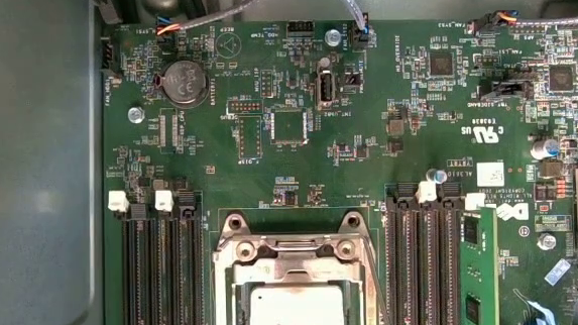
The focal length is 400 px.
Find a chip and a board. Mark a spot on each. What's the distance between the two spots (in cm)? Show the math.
Chip: pixel (562, 76), depth: about 19.0 cm
Board: pixel (279, 156), depth: about 19.0 cm
Offset across the image: about 14.2 cm
Depth offset = 19.0 - 19.0 = 0.0 cm
Straight-line distance = sqrt(offset across the image^2 + depth offset^2) = sqrt(14.2^2 + 0.0^2) = 14.2 cm
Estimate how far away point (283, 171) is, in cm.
19.0
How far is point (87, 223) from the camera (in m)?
0.180
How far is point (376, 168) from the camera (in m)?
0.190
